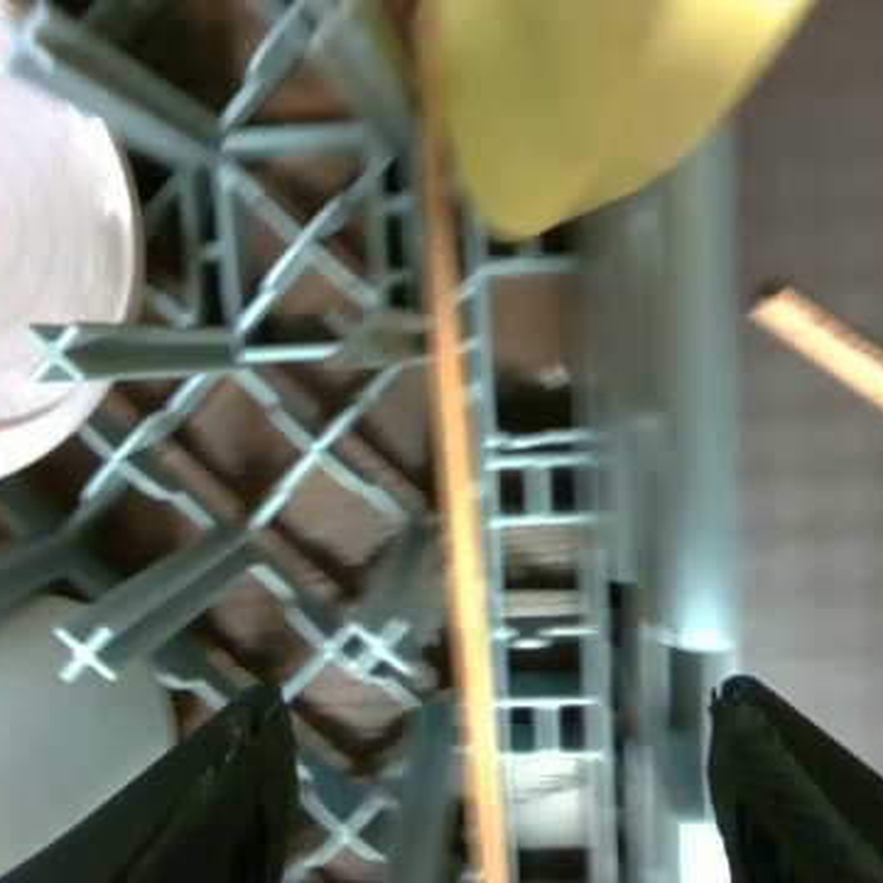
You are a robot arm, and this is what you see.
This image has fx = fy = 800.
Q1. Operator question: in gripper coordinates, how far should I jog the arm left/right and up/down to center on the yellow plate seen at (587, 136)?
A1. Right 0.6 in / up 2.5 in.

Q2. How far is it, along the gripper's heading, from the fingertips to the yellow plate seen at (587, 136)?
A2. 1.7 in.

